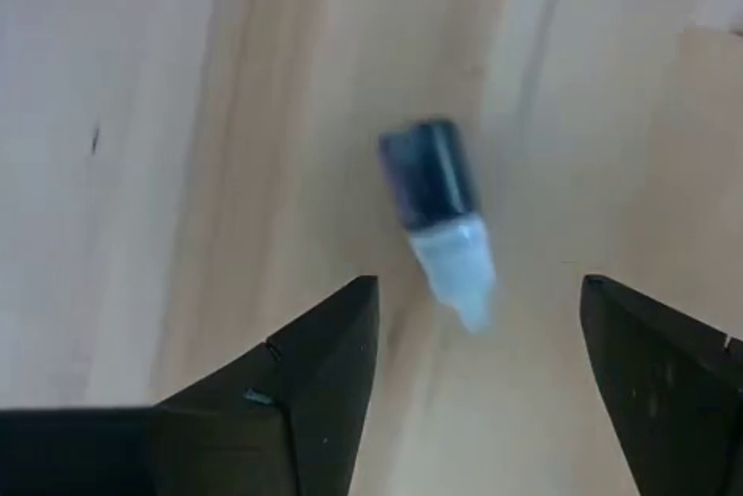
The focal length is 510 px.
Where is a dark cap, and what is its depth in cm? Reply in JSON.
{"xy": [423, 157], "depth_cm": 11.2}
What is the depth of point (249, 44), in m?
0.130
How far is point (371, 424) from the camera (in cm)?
13.2
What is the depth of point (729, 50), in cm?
12.1
